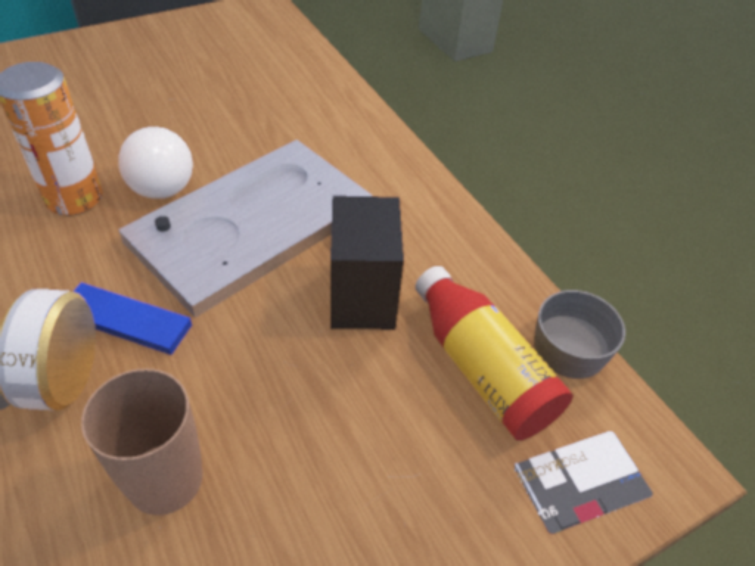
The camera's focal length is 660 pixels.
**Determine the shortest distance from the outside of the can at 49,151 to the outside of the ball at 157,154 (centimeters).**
2 centimeters.

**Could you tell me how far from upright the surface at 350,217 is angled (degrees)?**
90°.

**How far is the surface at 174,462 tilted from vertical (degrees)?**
1°.

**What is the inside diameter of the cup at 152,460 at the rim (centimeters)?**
6 centimeters.

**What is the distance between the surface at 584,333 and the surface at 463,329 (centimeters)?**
12 centimeters.

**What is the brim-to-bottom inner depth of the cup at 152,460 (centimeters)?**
9 centimeters.

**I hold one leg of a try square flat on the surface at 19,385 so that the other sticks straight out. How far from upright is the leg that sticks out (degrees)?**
70°.

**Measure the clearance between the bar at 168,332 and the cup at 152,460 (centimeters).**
8 centimeters.

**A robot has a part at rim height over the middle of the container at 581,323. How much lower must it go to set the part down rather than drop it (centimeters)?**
3 centimeters.

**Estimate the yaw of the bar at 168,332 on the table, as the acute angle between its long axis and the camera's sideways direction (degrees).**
19°.

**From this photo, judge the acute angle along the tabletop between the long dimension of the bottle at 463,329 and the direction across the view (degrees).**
59°.

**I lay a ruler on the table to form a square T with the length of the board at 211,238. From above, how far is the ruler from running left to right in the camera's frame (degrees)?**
43°.

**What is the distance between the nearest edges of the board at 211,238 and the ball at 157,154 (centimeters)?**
1 centimeter.

